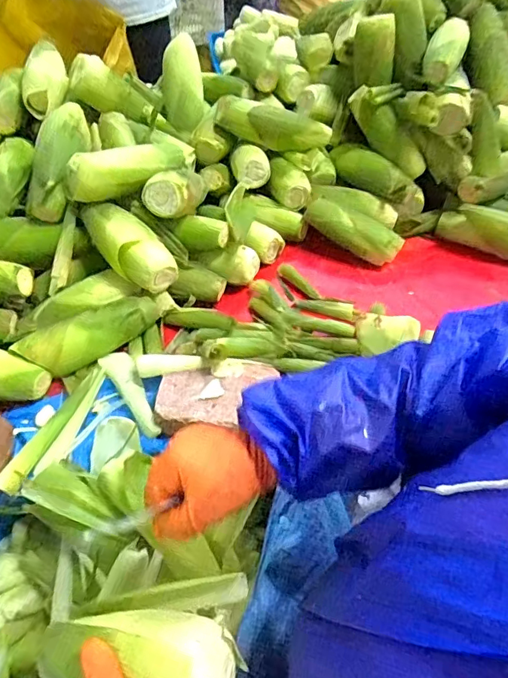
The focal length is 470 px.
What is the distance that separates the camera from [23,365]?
0.66 m

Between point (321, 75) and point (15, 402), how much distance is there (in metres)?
0.85

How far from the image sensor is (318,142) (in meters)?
0.90

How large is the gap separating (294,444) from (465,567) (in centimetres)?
16.7

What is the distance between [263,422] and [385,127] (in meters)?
0.70

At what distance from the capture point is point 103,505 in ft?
1.81

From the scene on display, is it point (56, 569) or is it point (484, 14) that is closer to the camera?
point (56, 569)

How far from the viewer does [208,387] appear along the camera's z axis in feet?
2.08

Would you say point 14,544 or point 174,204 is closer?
point 14,544

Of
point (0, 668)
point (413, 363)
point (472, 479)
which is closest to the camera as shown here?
point (472, 479)

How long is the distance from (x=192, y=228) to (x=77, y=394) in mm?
322

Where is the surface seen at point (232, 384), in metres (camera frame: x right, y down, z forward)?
(-0.030, 0.061, 0.639)

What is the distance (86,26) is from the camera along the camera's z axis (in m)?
1.46

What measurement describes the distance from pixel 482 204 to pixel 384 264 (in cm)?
20.4

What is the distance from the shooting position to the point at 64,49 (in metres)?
1.56

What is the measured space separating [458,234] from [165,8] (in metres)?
1.23

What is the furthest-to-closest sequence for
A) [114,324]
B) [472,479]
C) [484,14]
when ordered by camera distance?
[484,14] → [114,324] → [472,479]

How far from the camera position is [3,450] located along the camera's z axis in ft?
1.91

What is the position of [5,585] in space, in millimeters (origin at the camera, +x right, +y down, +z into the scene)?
(-308, 305, 586)

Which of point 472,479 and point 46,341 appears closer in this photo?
point 472,479

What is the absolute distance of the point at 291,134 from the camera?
0.89 metres

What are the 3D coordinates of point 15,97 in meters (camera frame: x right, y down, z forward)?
(-0.404, -0.410, 0.801)

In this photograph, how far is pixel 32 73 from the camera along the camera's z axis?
776 millimetres
